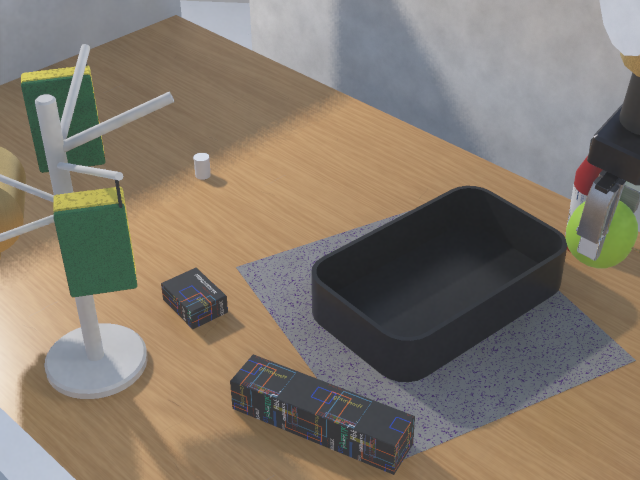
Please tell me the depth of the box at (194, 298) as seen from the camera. 1.2 metres
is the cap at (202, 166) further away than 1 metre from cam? Yes
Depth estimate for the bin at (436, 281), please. 1.2 metres
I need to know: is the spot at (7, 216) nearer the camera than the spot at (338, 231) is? Yes
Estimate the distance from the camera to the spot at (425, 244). 1.3 metres
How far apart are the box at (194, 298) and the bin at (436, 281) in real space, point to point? 0.3 metres
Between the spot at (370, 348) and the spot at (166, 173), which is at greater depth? The spot at (166, 173)
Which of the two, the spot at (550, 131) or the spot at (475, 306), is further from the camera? The spot at (550, 131)
